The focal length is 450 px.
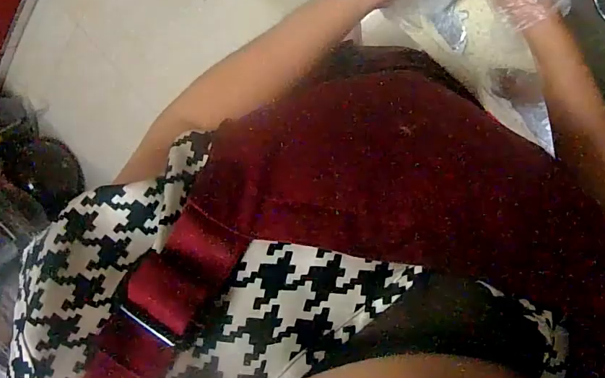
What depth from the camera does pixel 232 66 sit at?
35.3 cm

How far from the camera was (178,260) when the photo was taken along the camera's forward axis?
0.634 ft

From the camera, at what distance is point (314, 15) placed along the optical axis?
34.9 centimetres

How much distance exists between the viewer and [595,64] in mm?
607
